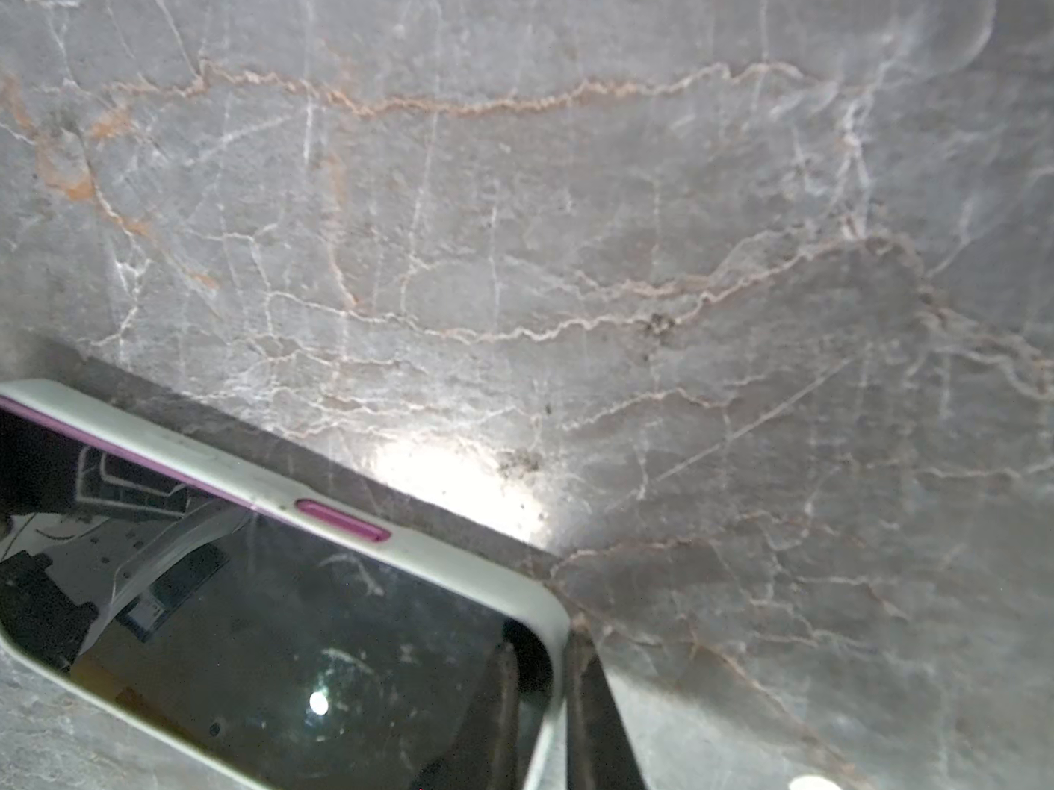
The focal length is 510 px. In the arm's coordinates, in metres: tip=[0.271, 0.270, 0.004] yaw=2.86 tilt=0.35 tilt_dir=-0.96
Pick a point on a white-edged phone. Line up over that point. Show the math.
White-edged phone: at (273, 626)
Going straight down, the gripper lands at: (532, 667)
Error right in the picture ≈ -0.061 m
Error up in the picture ≈ -0.007 m, ignoring height (the point only appears above the landing spot because of the viewpoint)
Picture right, in the arm's axes = (cos(yaw), sin(yaw)) = (cos(2.86), sin(2.86)) = (-0.961, 0.278)
Picture up, in the arm's axes = (-sin(yaw), cos(yaw)) = (-0.278, -0.961)
Move = error right × picture right + error up × picture up = -0.061 × (-0.961, 0.278) + (-0.007) × (-0.278, -0.961) = (0.061, -0.010) m
Target = tip + move = (0.271, 0.270) + (0.061, -0.010) = (0.332, 0.260) m
Length of the move = √(0.061² + (-0.010)²) = 0.062 m
Lined up before moving (within 0.02 m)? 0.062 ≥ 0.02, so no
